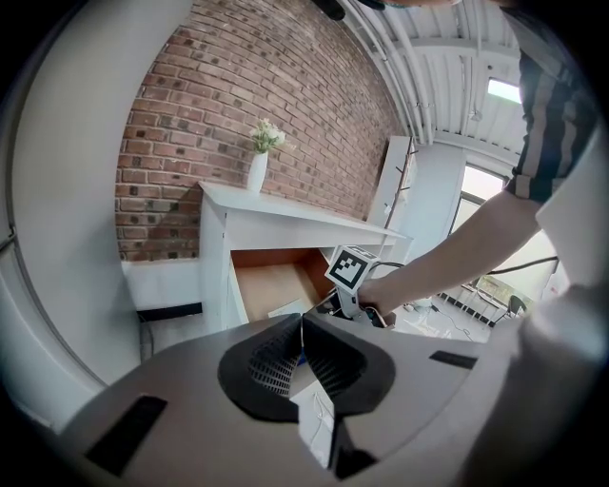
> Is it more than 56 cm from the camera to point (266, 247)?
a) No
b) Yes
a
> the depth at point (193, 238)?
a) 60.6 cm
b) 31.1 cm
a
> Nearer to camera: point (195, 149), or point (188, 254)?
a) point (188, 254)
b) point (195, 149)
b
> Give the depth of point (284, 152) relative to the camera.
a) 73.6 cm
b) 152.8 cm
a
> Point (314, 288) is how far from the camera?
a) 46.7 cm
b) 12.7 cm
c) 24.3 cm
a
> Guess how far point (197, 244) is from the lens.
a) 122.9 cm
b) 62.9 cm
b
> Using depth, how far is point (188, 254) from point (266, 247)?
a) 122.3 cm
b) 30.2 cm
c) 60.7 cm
c
